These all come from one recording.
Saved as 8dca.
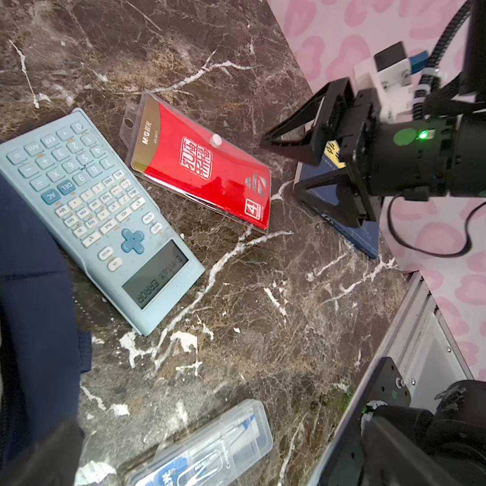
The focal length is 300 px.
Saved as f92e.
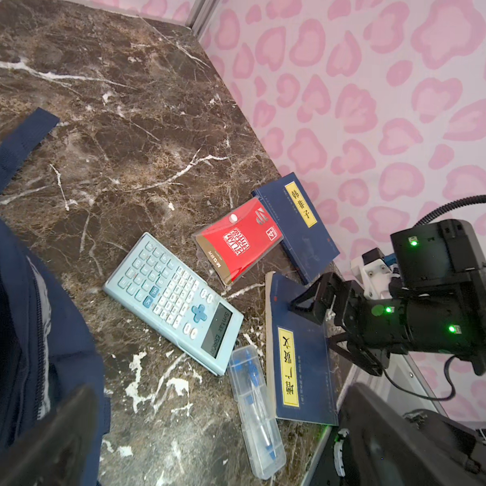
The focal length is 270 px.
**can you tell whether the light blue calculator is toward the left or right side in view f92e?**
Left

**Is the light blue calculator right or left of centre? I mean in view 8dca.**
Left

